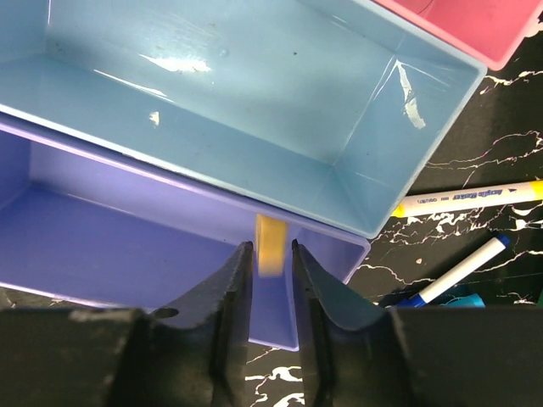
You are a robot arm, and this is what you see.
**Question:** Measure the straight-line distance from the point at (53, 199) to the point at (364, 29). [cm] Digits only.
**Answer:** 18.5

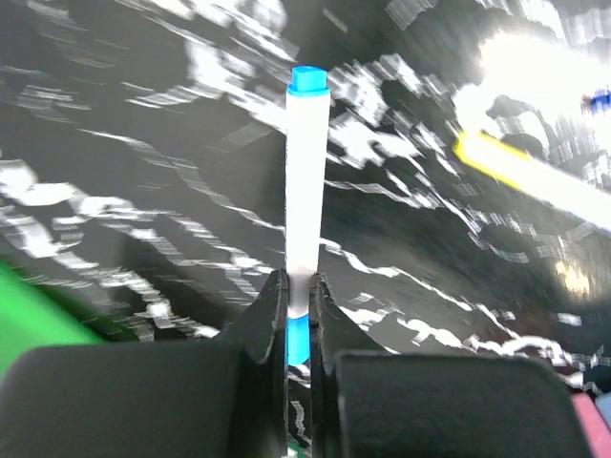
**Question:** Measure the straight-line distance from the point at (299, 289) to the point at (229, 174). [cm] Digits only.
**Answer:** 9.5

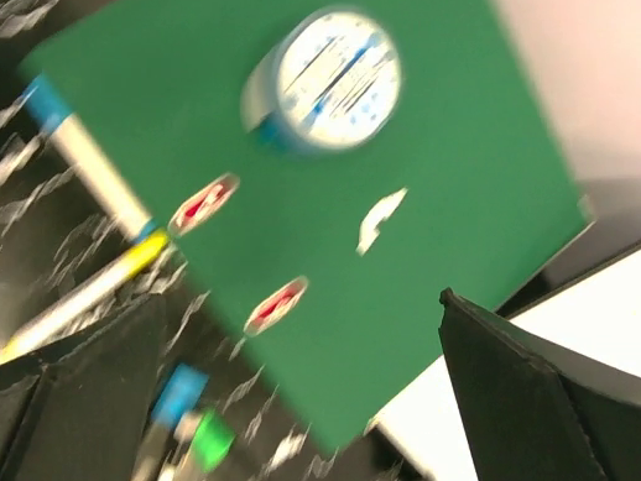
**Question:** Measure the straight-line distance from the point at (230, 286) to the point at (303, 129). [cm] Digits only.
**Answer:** 11.5

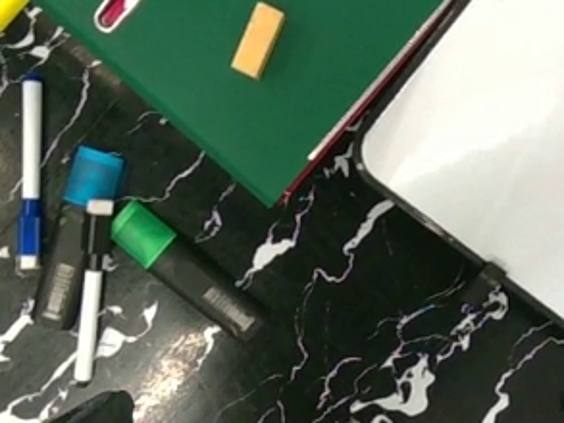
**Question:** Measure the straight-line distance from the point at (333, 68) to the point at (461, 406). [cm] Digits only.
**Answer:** 23.0

